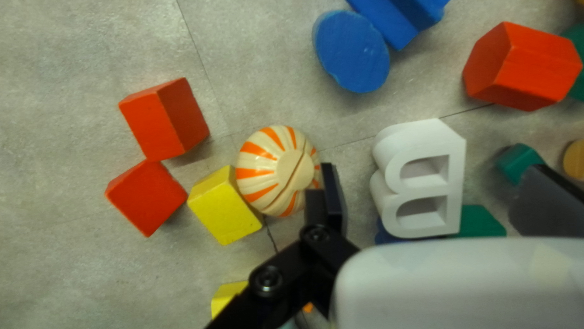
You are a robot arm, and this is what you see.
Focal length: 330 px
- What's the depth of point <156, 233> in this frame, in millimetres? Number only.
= 259
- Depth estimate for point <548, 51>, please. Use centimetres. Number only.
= 16.8
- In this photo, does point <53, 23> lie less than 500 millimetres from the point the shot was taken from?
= yes
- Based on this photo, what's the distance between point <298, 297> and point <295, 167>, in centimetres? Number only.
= 9.2
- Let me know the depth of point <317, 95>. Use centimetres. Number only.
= 21.1
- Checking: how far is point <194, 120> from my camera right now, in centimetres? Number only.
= 20.8
